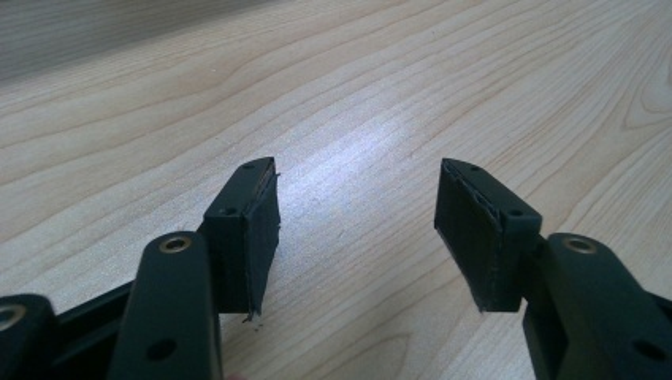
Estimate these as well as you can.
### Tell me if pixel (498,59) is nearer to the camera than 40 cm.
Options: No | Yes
Yes

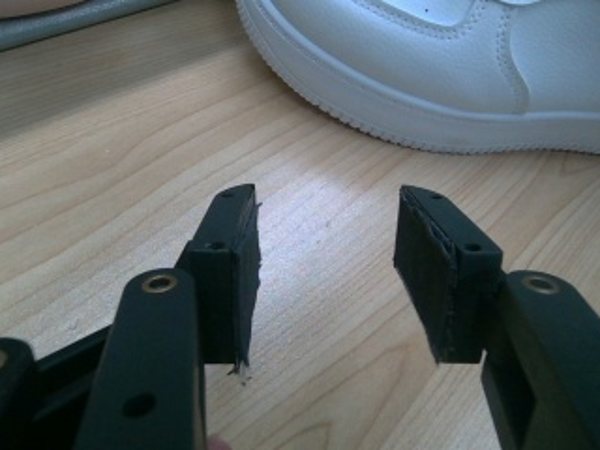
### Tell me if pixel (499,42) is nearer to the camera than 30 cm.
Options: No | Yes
Yes

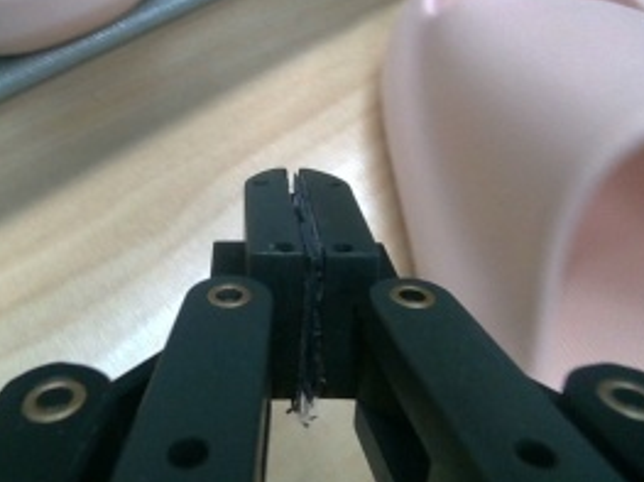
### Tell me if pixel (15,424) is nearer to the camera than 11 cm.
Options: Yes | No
Yes

